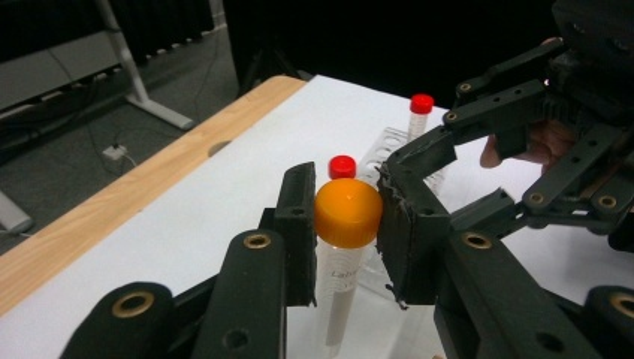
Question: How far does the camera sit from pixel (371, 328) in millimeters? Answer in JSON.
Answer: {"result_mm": 279}

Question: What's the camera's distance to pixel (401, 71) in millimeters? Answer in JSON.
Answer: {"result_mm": 1032}

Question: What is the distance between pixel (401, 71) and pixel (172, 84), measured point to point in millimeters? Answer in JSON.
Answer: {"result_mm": 1441}

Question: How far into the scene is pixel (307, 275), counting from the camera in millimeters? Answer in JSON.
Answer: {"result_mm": 76}

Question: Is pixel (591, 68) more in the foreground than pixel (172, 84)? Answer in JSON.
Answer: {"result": true}

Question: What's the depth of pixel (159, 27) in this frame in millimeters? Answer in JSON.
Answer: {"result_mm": 2130}

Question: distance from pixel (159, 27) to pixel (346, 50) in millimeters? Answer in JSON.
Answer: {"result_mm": 1609}

